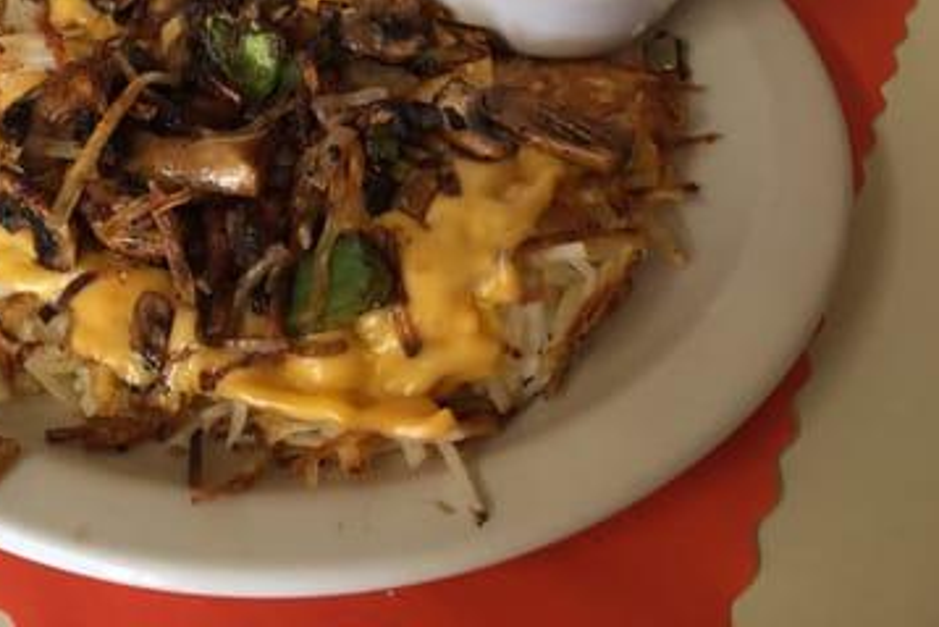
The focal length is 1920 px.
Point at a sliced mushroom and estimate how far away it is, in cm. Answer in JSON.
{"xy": [200, 161], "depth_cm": 48.8}
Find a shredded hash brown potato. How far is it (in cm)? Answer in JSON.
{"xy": [258, 198], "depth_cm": 49.3}
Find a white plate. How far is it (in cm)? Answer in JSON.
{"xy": [292, 528], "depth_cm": 44.1}
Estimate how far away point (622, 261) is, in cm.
49.7
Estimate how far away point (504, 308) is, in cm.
47.6
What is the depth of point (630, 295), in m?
0.505
